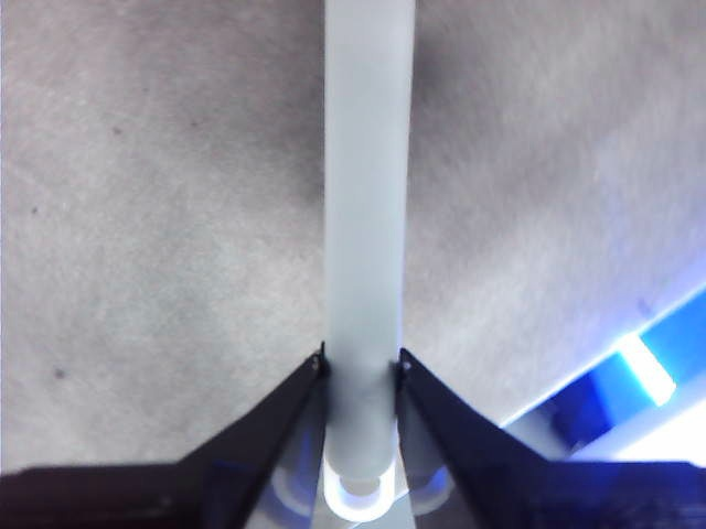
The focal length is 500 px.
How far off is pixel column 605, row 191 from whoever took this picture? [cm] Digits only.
22.2
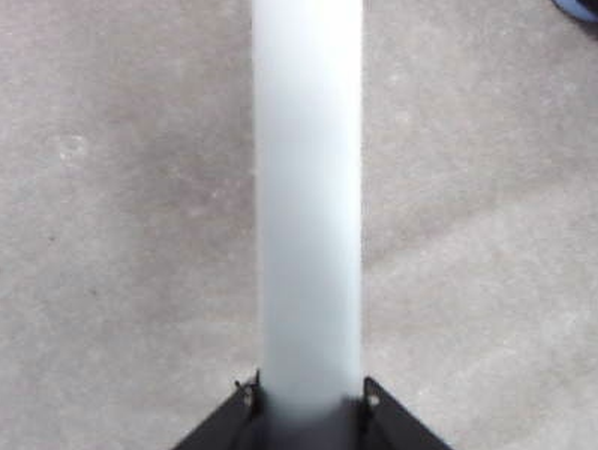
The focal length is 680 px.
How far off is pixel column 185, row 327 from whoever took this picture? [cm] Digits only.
30.9
